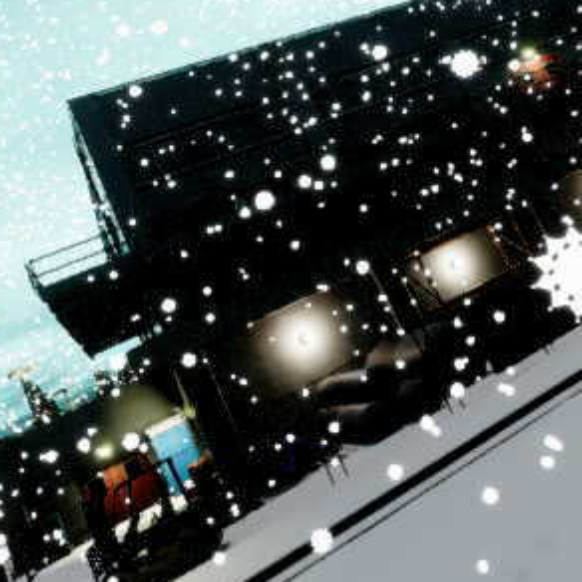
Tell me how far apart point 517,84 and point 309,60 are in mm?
10013

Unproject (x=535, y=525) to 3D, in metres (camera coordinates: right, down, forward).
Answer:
(3.02, 2.76, 8.32)

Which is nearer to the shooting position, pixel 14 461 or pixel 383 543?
pixel 383 543

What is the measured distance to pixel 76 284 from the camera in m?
19.7

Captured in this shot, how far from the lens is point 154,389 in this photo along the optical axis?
3055cm

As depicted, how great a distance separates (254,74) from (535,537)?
21.7m

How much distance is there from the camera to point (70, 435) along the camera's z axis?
2956cm

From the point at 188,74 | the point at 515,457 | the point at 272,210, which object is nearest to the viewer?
the point at 515,457

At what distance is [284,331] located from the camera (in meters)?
24.0

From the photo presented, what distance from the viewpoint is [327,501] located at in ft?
44.9

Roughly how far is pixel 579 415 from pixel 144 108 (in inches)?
758

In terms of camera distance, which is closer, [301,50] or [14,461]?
[301,50]

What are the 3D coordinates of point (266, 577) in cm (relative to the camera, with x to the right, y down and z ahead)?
(-37, 449, 1150)

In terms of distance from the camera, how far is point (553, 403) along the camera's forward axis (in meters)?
12.7

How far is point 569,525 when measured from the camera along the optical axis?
7828 mm

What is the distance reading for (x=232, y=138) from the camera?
25040 millimetres

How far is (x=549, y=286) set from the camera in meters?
1.27

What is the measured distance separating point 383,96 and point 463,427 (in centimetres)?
1729

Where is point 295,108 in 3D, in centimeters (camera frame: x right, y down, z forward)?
(21, -768, 2547)

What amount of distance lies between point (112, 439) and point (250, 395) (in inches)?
372

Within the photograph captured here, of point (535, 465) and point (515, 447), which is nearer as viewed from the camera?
point (535, 465)

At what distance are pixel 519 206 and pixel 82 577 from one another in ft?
68.3

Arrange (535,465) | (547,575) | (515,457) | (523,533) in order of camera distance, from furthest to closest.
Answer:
1. (515,457)
2. (535,465)
3. (523,533)
4. (547,575)
